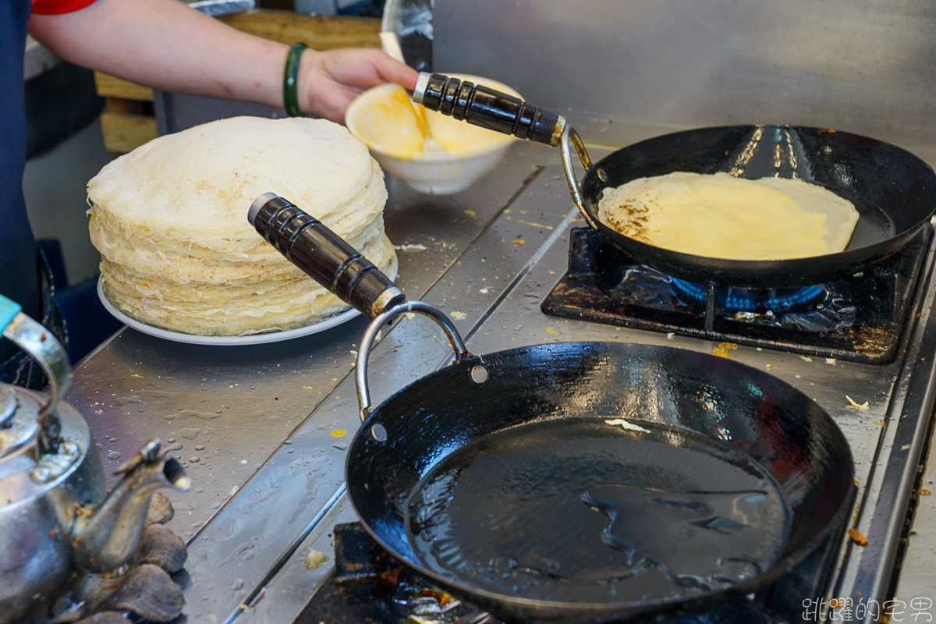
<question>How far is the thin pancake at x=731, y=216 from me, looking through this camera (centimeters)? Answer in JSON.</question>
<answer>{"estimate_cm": 103.3}</answer>
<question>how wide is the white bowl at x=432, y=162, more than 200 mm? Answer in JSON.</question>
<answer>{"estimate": false}</answer>
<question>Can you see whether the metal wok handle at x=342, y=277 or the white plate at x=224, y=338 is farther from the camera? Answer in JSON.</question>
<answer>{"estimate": "white plate"}</answer>
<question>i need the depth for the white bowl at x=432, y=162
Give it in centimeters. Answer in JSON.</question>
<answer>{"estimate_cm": 109.1}</answer>
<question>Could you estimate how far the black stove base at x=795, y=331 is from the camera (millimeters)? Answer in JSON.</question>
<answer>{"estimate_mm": 956}</answer>
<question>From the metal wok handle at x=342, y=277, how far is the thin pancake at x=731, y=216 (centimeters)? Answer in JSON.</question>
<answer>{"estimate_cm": 37.5}</answer>
